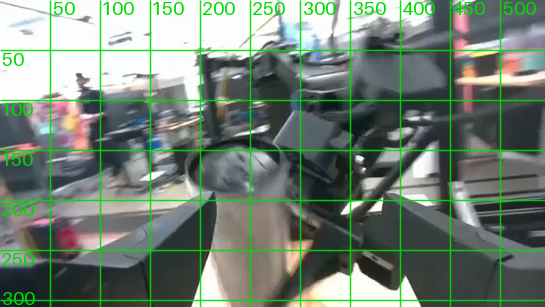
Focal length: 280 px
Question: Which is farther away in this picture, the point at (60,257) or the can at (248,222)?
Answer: The point at (60,257)

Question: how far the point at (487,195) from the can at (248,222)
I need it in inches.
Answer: 30.0in

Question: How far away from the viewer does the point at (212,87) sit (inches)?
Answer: 44.1in

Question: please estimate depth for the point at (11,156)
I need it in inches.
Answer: 125.7in

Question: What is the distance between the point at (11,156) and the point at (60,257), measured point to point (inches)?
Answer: 65.8in

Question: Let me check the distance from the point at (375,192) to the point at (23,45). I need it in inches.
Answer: 200.7in

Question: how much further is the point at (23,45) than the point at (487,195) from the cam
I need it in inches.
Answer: 121.3in

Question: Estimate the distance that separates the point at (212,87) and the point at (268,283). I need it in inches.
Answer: 41.0in

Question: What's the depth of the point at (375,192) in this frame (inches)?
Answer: 24.2in

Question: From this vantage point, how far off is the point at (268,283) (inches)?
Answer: 6.8in

